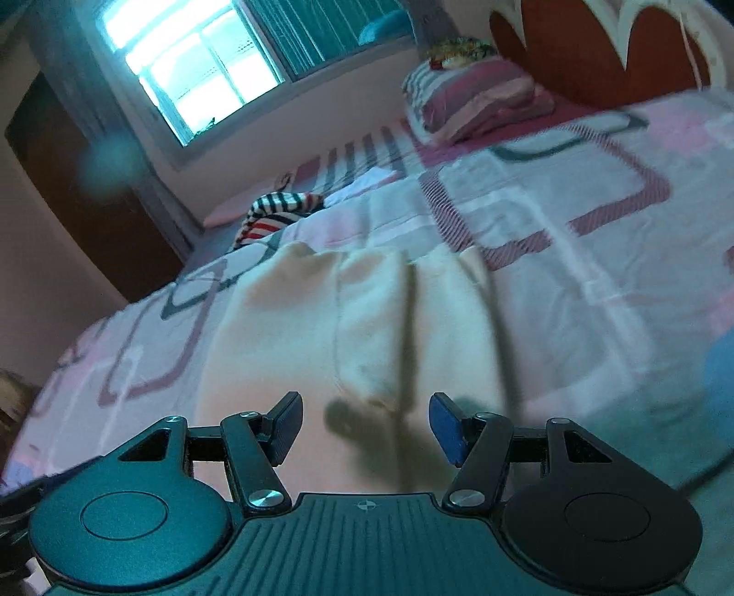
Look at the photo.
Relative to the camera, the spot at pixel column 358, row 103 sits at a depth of 161.9 cm.
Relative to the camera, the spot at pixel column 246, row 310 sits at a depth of 25.4 cm.
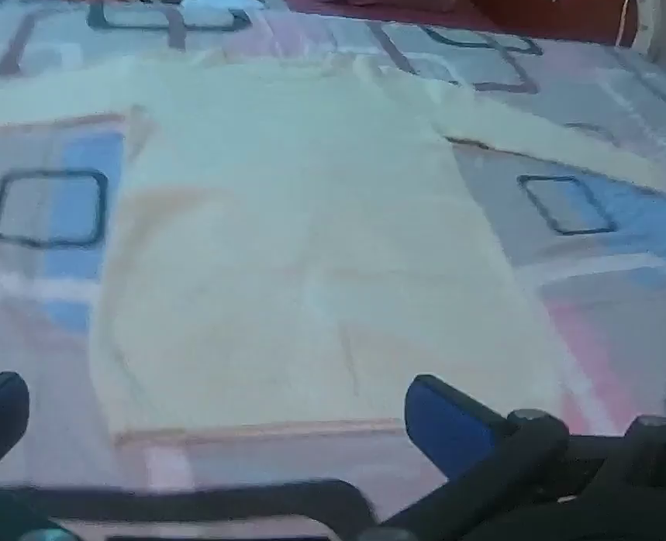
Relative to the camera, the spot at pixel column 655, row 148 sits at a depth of 78.1 cm.
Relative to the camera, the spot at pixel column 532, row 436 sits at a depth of 9.6 cm.
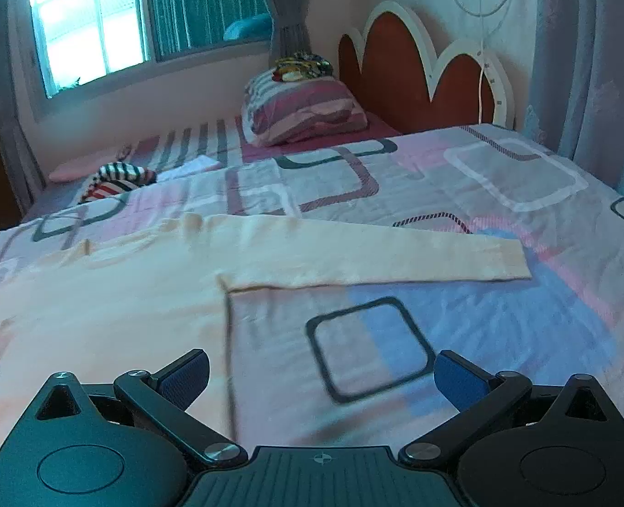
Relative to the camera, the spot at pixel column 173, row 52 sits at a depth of 178.4 cm.
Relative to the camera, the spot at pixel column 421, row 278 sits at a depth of 38.3 cm.
